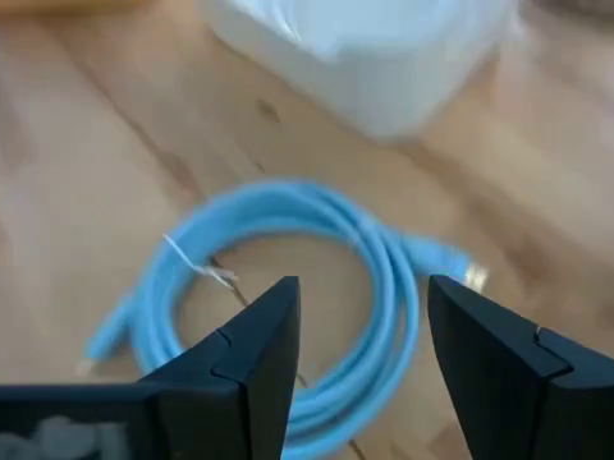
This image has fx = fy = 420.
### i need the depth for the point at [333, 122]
about 25.0 cm

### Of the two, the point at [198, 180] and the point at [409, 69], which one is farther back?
the point at [198, 180]

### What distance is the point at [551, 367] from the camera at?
about 6.1 cm

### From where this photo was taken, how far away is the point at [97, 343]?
about 21.8 cm

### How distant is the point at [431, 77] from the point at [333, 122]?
about 6.7 cm

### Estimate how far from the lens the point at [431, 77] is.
about 20.4 cm

